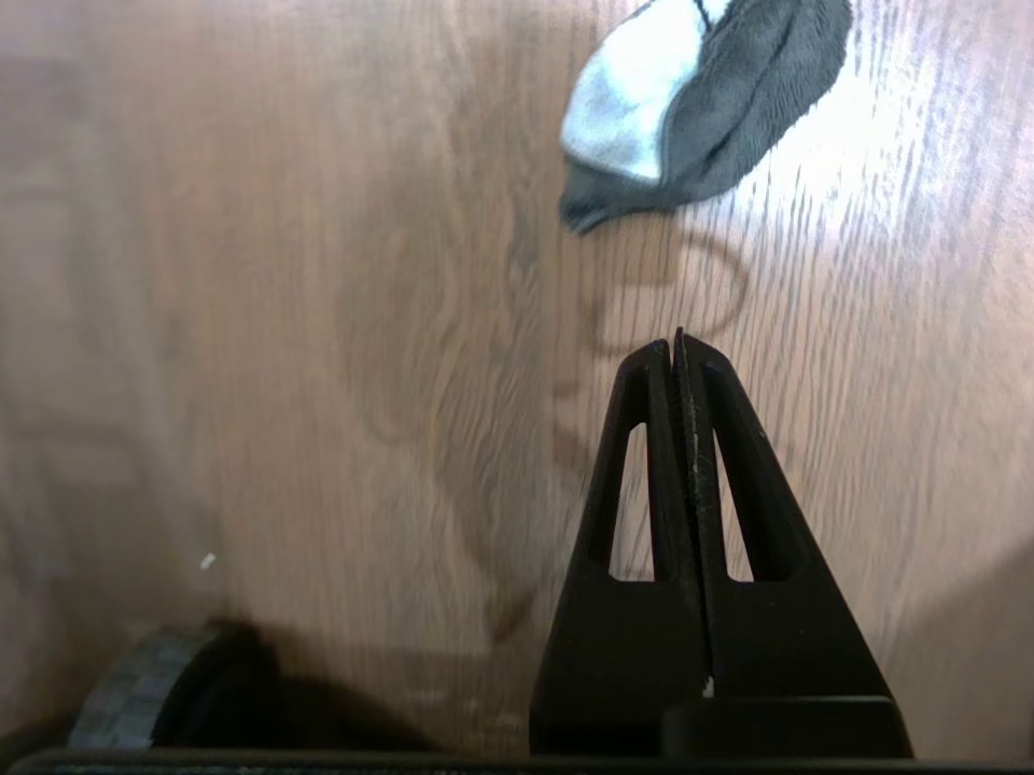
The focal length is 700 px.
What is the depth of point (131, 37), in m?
0.39
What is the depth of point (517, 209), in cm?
40.1
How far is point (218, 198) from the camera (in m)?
0.41
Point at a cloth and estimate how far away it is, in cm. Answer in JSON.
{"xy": [696, 102], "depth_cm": 32.0}
